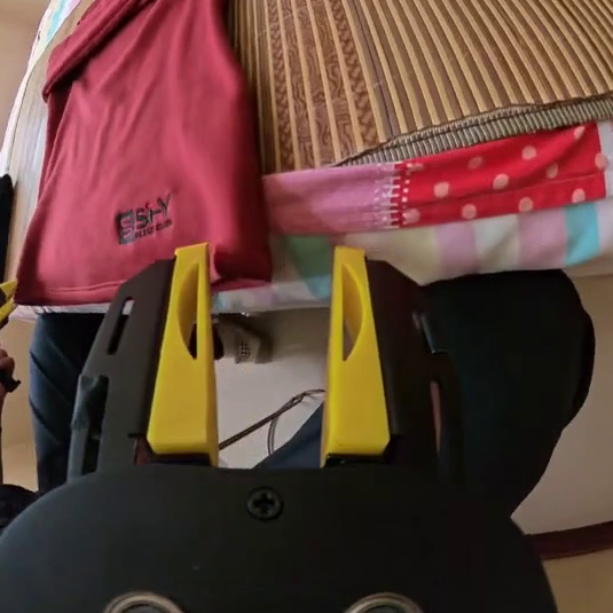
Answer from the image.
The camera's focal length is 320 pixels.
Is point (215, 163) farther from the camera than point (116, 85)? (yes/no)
No.

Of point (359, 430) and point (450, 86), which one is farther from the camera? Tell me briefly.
point (450, 86)

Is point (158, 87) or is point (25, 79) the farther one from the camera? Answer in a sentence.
The farther one is point (25, 79).

